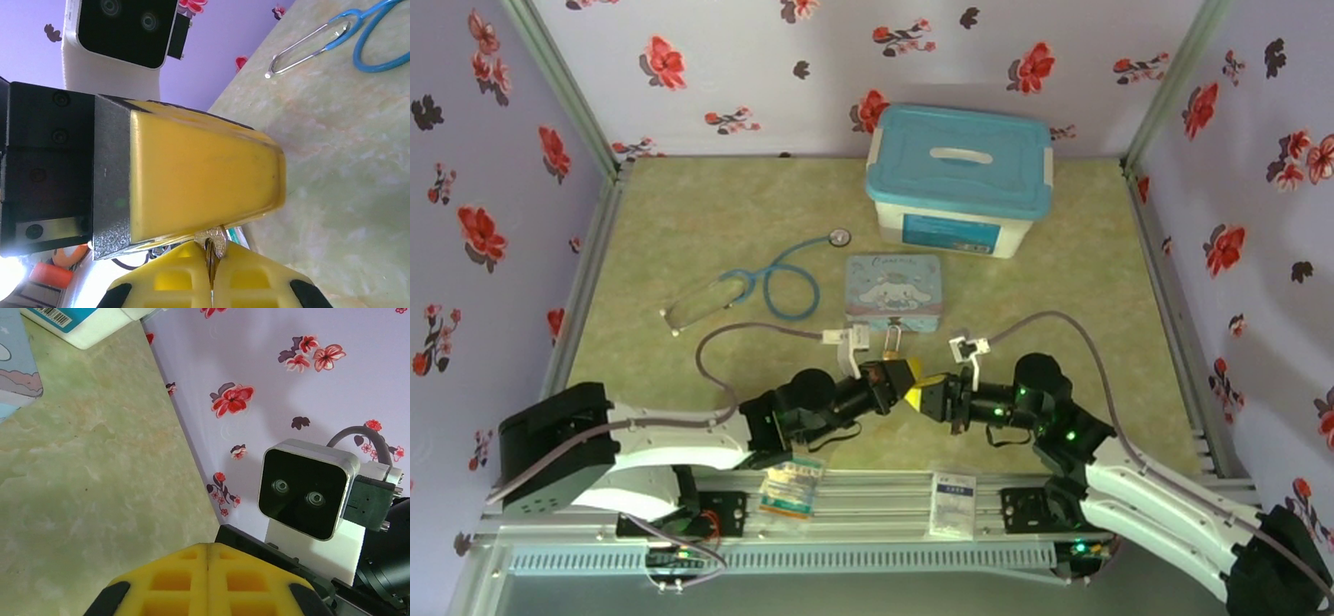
**What's the range from the camera to the spot at pixel (x=329, y=204)? In cm, please.**
~26.2 centimeters

**in the picture how much farther away the spot at pixel (x=262, y=251) is than the spot at pixel (x=29, y=188)
In cm, please.**
~19.8 centimeters

**Length of the straight line joining the spot at pixel (x=338, y=173) and the spot at pixel (x=401, y=13)? In cm, please.**
~24.5 centimeters

**Tell me the distance from the camera to the key at (x=214, y=244). In cm, please.**
~7.7 centimeters

**The spot at pixel (x=401, y=13) or the spot at pixel (x=391, y=161), farther from camera?**
the spot at pixel (x=401, y=13)

**Depth to the spot at pixel (x=338, y=173), please. In cm, please.**
~27.3 centimeters

**depth of the spot at pixel (x=287, y=117)
In cm, please.**
~39.9 centimeters

